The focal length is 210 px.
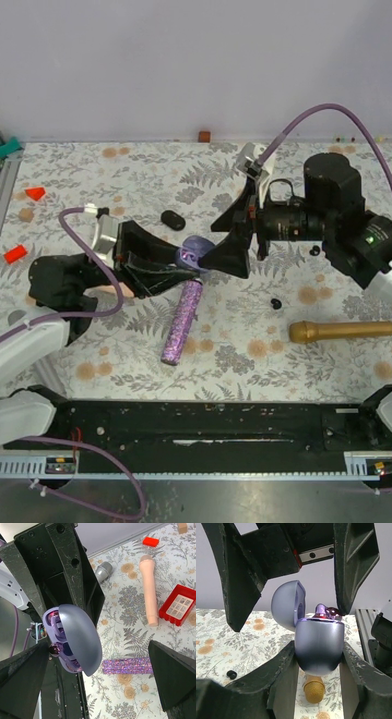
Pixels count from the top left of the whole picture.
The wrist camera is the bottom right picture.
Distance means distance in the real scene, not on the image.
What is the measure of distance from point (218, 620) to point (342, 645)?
2.463 ft

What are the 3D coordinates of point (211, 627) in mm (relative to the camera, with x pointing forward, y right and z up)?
(771, -280, -20)

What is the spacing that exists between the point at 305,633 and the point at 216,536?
0.413 ft

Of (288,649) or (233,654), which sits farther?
(233,654)

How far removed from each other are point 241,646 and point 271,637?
97mm

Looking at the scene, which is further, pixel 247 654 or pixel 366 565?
pixel 247 654

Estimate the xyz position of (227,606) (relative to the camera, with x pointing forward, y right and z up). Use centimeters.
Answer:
(17.1, -5.1, 1.1)

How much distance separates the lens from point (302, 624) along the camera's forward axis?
10.8 centimetres

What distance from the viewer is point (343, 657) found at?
11.8cm

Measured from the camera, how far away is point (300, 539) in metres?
0.203

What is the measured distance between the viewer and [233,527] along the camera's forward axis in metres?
0.188

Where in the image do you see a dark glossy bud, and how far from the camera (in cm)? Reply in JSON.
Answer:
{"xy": [331, 613], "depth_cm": 11.5}

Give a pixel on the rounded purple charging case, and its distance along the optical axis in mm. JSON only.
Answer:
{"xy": [319, 646], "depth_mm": 105}

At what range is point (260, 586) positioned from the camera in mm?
212

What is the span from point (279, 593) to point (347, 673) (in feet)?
0.181

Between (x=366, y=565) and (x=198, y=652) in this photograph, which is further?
(x=198, y=652)

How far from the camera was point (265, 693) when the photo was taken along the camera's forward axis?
0.222ft

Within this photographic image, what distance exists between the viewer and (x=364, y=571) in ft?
0.525

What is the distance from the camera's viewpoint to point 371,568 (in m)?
0.164
